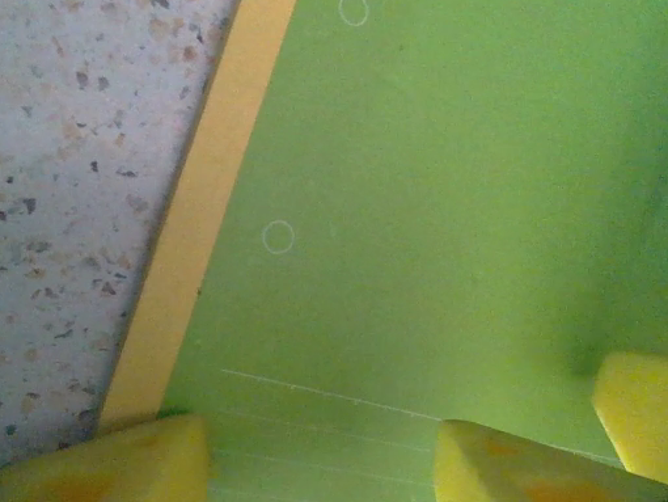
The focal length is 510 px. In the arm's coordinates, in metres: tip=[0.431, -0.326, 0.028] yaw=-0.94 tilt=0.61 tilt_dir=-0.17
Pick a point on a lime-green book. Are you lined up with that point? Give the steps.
Lime-green book: pixel (469, 206)
Going straight down, the gripper lands at: (298, 427)
Error right in the picture ≈ 0.042 m
Error up in the picture ≈ 0.045 m
Picture right, in the arm's axes = (cos(yaw), sin(yaw)) = (cos(-0.94), sin(-0.94)) = (0.590, -0.808)
Picture up, in the arm's axes = (-sin(yaw), cos(yaw)) = (0.808, 0.590)
Move = error right × picture right + error up × picture up = 0.042 × (0.590, -0.808) + 0.045 × (0.808, 0.590) = (0.061, -0.007) m
Target = tip + move = (0.431, -0.326) + (0.061, -0.007) = (0.492, -0.333) m
Distance to move = √(0.061² + (-0.007)²) = 0.061 m
Lined up (within 0.02 m)? 0.061 ≥ 0.02, so no
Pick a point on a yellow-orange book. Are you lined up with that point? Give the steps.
Yellow-orange book: pixel (208, 206)
Going straight down, the gripper lands at: (298, 427)
Error right in the picture ≈ -0.017 m
Error up in the picture ≈ 0.043 m
Picture right, in the arm's axes = (cos(yaw), sin(yaw)) = (cos(-0.94), sin(-0.94)) = (0.590, -0.808)
Picture up, in the arm's axes = (-sin(yaw), cos(yaw)) = (0.808, 0.590)
Move = error right × picture right + error up × picture up = -0.017 × (0.590, -0.808) + 0.043 × (0.808, 0.590) = (0.025, 0.039) m
Target = tip + move = (0.431, -0.326) + (0.025, 0.039) = (0.456, -0.287) m
Distance to move = √(0.025² + 0.039²) = 0.046 m
Lined up (within 0.02 m)? 0.046 ≥ 0.02, so no
